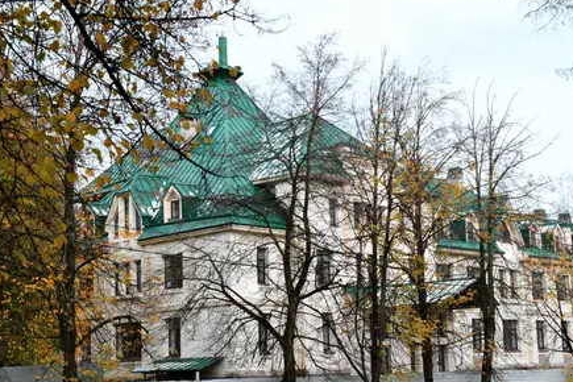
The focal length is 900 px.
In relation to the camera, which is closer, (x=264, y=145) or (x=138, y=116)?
(x=138, y=116)

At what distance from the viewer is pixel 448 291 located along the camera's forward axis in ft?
112

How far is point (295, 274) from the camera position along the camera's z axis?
29091 mm

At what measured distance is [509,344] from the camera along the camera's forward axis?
53.2 metres

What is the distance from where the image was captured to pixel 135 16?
8171 millimetres

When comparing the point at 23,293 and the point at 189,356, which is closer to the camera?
the point at 23,293

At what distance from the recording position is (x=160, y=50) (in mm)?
7998

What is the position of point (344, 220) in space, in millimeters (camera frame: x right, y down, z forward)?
(2044, 1045, 31740)

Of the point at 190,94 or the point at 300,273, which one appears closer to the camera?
the point at 190,94

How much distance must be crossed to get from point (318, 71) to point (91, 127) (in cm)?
2215

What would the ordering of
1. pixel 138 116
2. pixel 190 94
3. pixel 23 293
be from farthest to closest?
pixel 23 293 → pixel 190 94 → pixel 138 116

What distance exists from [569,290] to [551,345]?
48.7ft

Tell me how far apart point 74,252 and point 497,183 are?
23.1 m

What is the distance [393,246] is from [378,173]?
113 inches

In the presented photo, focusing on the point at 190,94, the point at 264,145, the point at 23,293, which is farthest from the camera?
the point at 264,145

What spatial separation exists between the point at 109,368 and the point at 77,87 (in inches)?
677

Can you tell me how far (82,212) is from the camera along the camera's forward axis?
22835 mm

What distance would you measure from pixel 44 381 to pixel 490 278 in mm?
17278

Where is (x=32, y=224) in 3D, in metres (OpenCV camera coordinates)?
(-2.94, 0.39, 10.49)

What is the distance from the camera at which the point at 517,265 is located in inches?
1924

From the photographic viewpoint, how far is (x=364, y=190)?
3043 centimetres

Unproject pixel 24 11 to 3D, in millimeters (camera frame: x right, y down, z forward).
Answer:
(-2177, -1493, 7550)

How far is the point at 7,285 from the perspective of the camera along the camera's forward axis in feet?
74.4
